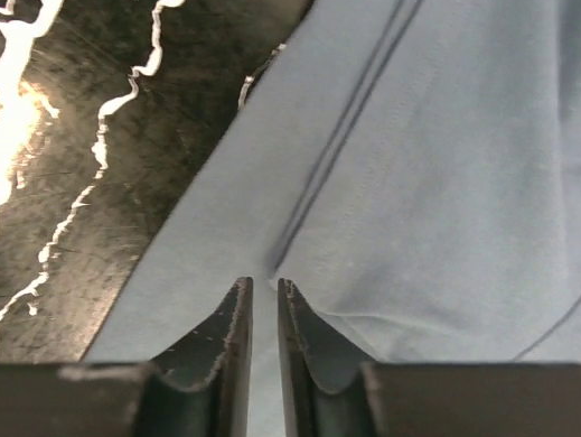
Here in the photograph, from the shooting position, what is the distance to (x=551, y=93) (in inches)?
7.03

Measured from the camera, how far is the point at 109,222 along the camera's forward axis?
6.35 inches

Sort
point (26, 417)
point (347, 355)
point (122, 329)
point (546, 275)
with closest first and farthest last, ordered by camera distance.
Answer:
point (26, 417), point (347, 355), point (122, 329), point (546, 275)

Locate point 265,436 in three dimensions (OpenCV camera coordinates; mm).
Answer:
(-11, 97, 191)

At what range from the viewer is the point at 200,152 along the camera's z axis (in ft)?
0.536

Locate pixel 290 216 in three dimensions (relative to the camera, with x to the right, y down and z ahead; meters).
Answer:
(0.000, -0.001, 0.174)

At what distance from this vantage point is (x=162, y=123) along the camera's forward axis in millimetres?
158

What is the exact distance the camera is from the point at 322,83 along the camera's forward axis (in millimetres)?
164

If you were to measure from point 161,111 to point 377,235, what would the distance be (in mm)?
97

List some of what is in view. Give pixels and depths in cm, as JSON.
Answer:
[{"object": "cloth", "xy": [443, 127], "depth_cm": 17.7}]

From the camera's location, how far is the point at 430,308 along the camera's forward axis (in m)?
0.190

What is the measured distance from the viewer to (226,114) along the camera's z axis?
162 mm

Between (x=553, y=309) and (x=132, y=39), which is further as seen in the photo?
(x=553, y=309)

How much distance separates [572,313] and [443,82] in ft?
0.433

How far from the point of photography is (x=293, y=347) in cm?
8.9

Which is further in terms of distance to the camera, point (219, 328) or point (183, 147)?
point (183, 147)

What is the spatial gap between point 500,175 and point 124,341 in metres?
0.167

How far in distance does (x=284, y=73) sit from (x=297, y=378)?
0.117 m
